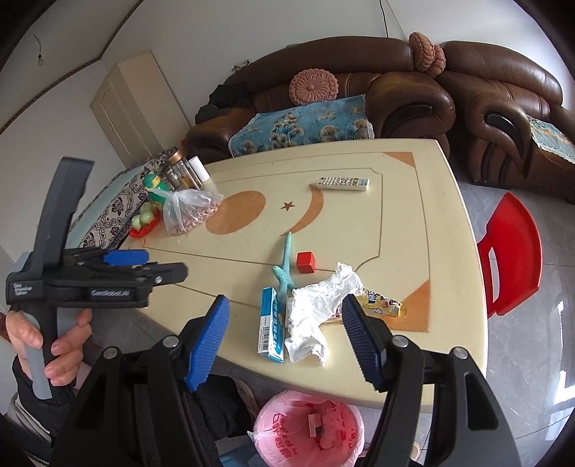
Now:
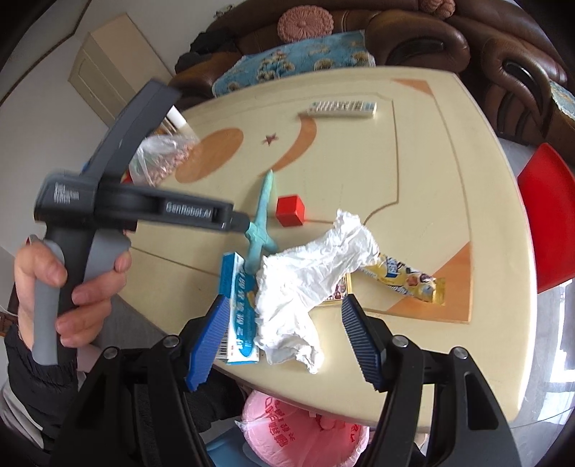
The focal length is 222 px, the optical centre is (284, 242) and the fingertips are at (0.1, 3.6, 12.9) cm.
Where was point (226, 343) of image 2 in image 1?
[267, 342]
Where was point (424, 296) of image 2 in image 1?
[393, 313]
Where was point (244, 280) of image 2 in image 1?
[277, 306]
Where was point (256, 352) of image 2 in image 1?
[282, 354]
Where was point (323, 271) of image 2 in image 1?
[328, 300]
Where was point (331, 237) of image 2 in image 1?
[334, 279]
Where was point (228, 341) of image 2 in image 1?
[269, 341]
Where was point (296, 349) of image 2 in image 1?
[312, 346]
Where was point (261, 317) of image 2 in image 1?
[292, 323]
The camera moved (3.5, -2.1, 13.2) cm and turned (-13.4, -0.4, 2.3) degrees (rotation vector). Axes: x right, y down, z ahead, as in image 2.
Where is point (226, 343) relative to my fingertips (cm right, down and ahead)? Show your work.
Same point in image 1: (267, 342)
Lens distortion: noticeable, but triangulation still works here
Without the rotation = (267, 342) rotated by (13.4, 0.4, -2.3) degrees = (272, 285)
Shift in y = 285 - 343 = -58 px
Pixels from centre = 285 - 242 = 43 px
Depth = (focal length · move down - pixels from centre · move ahead) / shift = (222 · (-2.1) - 43 · 13.2) / (-58) = (-466.2 - 567.6) / (-58) = -1033.8 / (-58) = 17.8 cm
Right of the camera ≈ -5.2 cm
Down from the camera ≈ 9.0 cm
Offset = (right, down, depth) - fingertips = (-5.2, 9.0, 17.8) - (0.1, 3.6, 12.9) = (-5.3, 5.4, 4.9) cm
Between the fingers? no
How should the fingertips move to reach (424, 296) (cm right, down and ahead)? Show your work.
Same point in image 1: (393, 313)
Lens distortion: too large to triangulate
Depth ≈ 17.4 cm
Right of the camera ≈ 13.2 cm
Down from the camera ≈ 5.1 cm
Offset = (right, down, depth) - fingertips = (13.2, 5.1, 17.4) - (0.1, 3.6, 12.9) = (13.1, 1.5, 4.5) cm
Between the fingers? no
